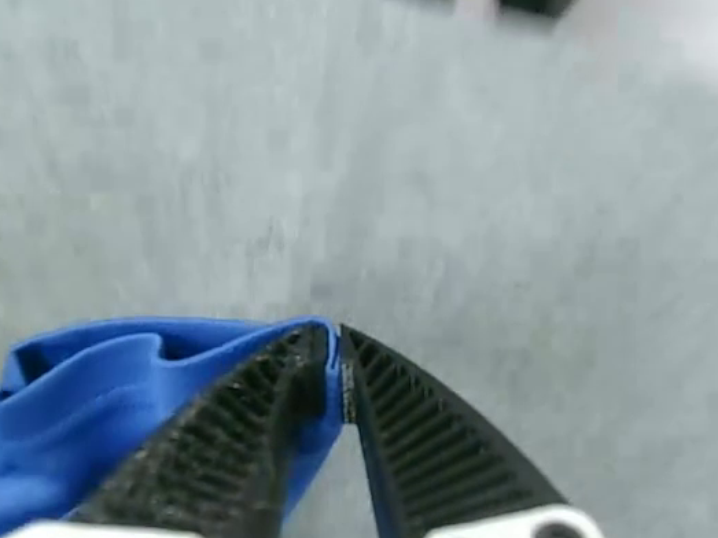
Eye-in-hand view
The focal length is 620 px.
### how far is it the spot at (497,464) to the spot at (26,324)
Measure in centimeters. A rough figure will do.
roughly 22 cm

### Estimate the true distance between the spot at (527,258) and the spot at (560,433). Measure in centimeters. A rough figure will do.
I get 8 cm.

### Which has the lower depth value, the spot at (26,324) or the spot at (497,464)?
The spot at (497,464), I think.

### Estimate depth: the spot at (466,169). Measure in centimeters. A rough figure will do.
About 30 cm.

